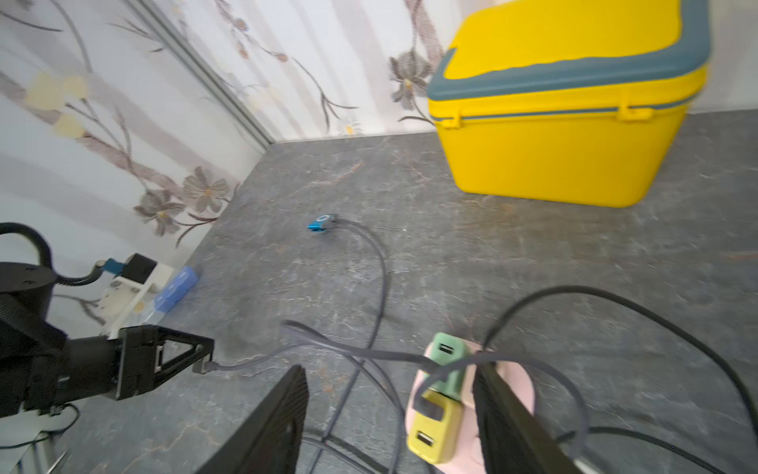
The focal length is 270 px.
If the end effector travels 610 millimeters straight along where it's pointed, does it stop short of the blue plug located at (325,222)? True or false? False
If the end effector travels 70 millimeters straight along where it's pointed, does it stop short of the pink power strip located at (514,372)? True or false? True
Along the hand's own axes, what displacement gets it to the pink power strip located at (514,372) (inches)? Measured from the fingertips in the tool frame, the pink power strip located at (514,372) lies 4.4 inches to the right, 4.7 inches down and 3.7 inches forward.
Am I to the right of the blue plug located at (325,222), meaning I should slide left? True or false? True
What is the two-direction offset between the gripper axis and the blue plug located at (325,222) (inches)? The alignment correction needed for the blue plug located at (325,222) in the tool frame is 4.2 inches to the left and 4.3 inches down.
